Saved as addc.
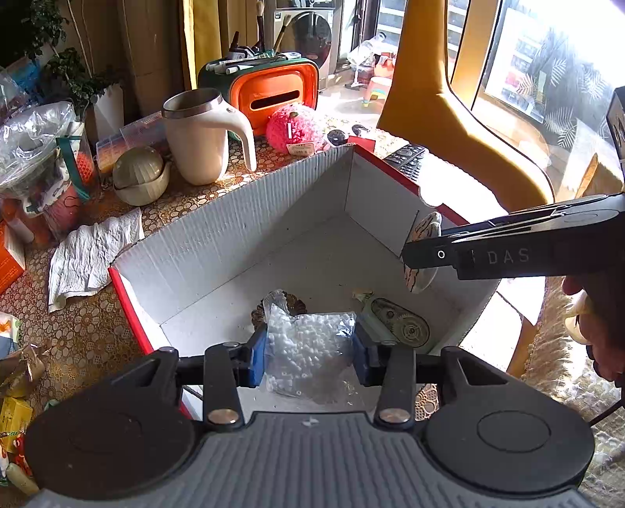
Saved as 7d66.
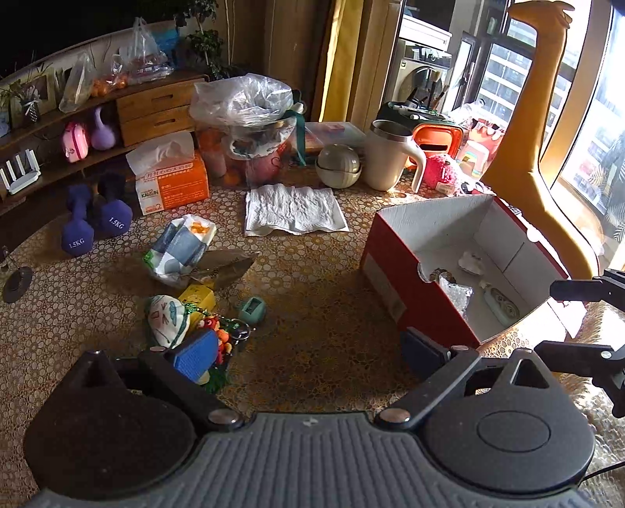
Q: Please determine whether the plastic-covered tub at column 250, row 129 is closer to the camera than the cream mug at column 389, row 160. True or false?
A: true
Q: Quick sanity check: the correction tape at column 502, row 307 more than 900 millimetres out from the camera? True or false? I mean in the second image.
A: false
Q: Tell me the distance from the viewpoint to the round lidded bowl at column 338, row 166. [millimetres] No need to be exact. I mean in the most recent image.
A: About 528 millimetres.
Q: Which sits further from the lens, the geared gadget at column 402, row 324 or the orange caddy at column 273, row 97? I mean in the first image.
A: I'd go with the orange caddy.
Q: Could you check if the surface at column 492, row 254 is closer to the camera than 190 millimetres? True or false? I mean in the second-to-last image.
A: true
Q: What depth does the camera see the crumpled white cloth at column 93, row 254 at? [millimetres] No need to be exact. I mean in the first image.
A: Its depth is about 331 millimetres.
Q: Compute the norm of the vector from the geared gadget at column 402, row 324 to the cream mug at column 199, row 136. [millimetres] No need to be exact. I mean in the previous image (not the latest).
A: Close to 342 millimetres.
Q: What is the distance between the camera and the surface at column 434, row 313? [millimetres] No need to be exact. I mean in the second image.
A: I'd estimate 296 millimetres.
